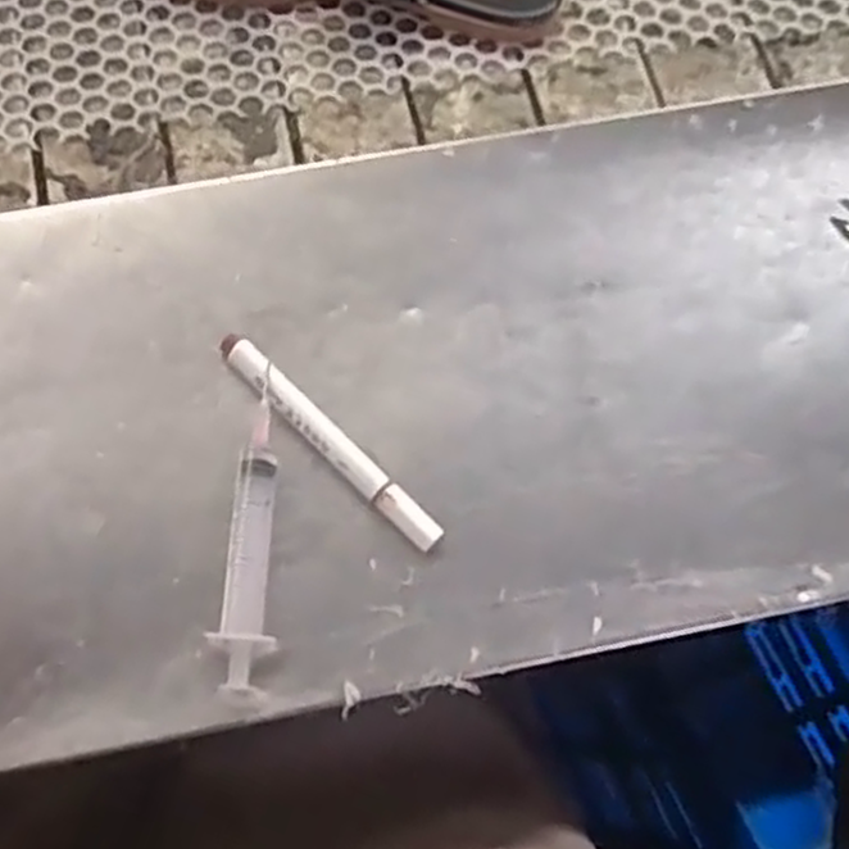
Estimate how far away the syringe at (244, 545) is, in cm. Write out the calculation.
Edges: (259, 390), (255, 699)
Real span across the line of sight ≈ 12.9 cm
Apparent span = sqrt((259 - 255)^2 + (699 - 390)^2) = 309 px
Focal length ≈ 1000 px
Distance = focal length * real span / apparent span = 1000 * 12.9 / 309 = 41.7 cm
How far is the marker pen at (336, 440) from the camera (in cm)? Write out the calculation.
Edges: (224, 340), (438, 546)
Real span across the line of sight ≈ 12.9 cm
Apparent span = sqrt((438 - 224)^2 + (546 - 340)^2) = 297 px
Distance = focal length * real span / apparent span = 1000 * 12.9 / 297 = 43.4 cm
